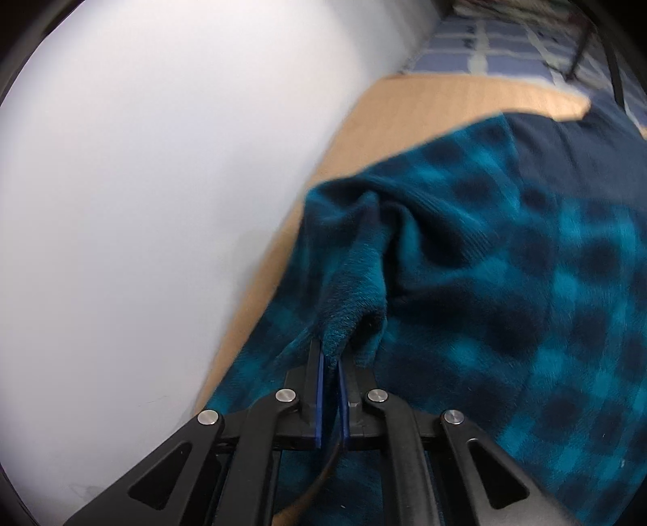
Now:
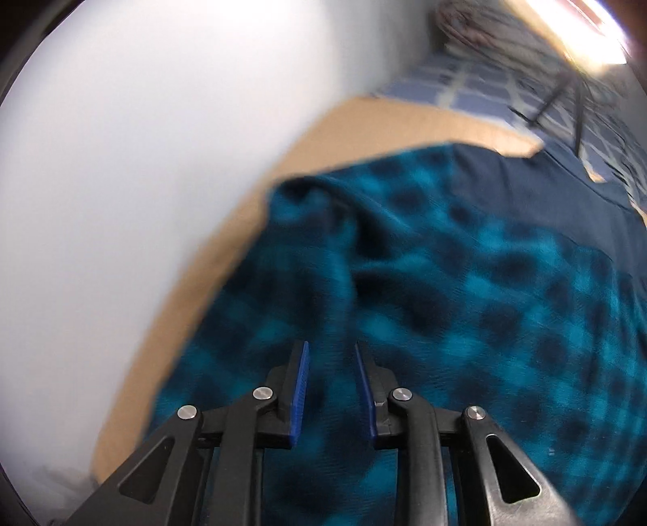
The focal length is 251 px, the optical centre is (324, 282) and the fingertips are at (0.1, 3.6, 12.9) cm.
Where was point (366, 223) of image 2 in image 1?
[429, 225]
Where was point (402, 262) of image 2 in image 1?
[481, 269]
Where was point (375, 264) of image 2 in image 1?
[449, 274]
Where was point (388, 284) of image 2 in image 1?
[468, 297]
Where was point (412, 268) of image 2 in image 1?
[494, 274]
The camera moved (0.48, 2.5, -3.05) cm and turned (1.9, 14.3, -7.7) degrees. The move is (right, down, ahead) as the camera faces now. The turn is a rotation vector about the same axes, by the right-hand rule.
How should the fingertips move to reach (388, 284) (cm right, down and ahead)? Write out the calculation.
Match in image 1: (468, 297)
Lens distortion: too large to triangulate
Depth by eye ≈ 18.7 cm
Right of the camera = (x - centre x) · depth / focal length = (388 - 324) · 18.7 / 251 = 4.8 cm
Down from the camera = (y - centre y) · depth / focal length = (284 - 282) · 18.7 / 251 = 0.1 cm
From the fingertips = (right, down, depth) - fingertips = (4.8, 0.1, 18.7) - (0.1, 3.6, 12.9) = (4.7, -3.5, 5.8) cm
Would the fingertips close on that exact spot? no
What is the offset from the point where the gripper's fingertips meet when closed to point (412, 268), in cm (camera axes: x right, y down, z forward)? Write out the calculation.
Match in image 1: (494, 274)
Lens distortion: too large to triangulate
Depth by eye ≈ 18.6 cm
Right of the camera ≈ 6.8 cm
Down from the camera ≈ -1.1 cm
From the fingertips = (right, down, depth) - fingertips = (6.8, -1.1, 18.6) - (0.1, 3.6, 12.9) = (6.7, -4.7, 5.7) cm
Would the fingertips close on that exact spot? no
